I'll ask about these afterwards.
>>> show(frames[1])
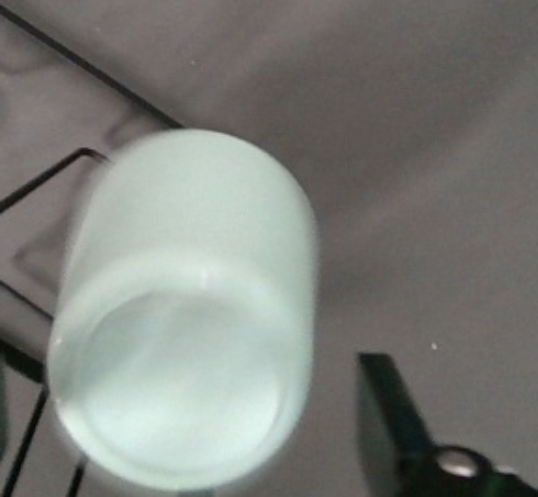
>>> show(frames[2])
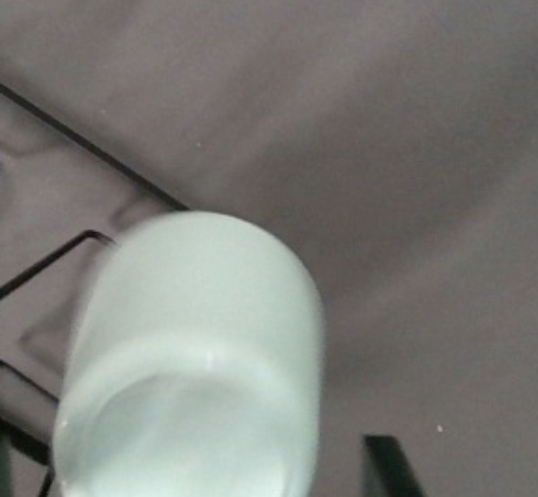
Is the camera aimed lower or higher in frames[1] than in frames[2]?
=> Lower
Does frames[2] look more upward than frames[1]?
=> Yes
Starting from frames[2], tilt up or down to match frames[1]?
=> Down
